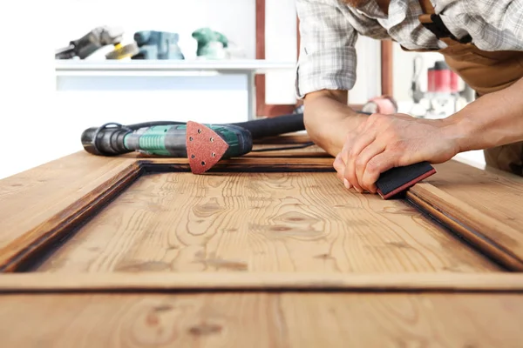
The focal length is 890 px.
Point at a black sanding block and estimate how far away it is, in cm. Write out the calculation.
Location: (402, 178)
Edges: (377, 189), (431, 166)
Size in pixels = √((431 - 377)² + (189 - 166)²) = 59 px
Real size ≈ 8.8 cm
Distance from the camera = focal length · real size / size in pixels = 890 · 8.8 / 59 = 132.7 cm
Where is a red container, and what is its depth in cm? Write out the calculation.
Location: (439, 78)
Edges: (438, 92), (440, 61)
Size in pixels = √((440 - 438)² + (92 - 61)²) = 31 px
Real size ≈ 14.3 cm
Distance from the camera = focal length · real size / size in pixels = 890 · 14.3 / 31 = 410.5 cm
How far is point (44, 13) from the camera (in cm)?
354.4
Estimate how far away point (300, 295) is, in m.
0.968
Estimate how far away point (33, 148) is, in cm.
332.1
